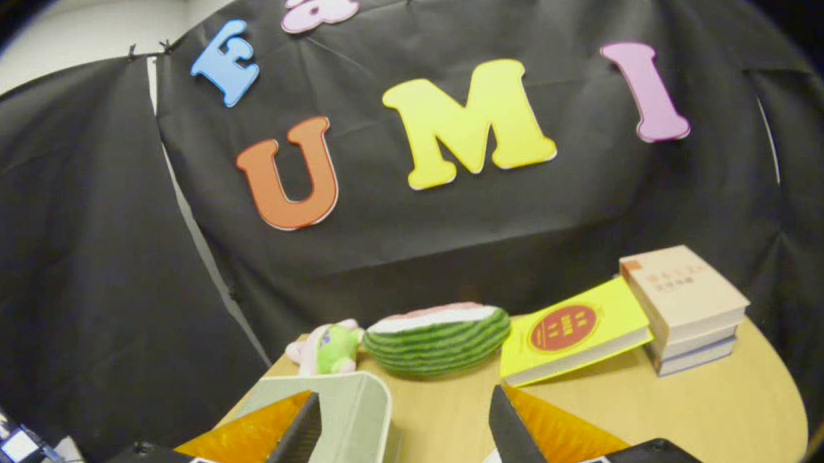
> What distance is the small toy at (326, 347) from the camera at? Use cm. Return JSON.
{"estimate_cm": 66.7}
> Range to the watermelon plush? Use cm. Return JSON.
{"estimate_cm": 57.7}
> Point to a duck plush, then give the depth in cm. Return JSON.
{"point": null, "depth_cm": null}
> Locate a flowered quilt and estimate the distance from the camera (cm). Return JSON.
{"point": null, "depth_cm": null}
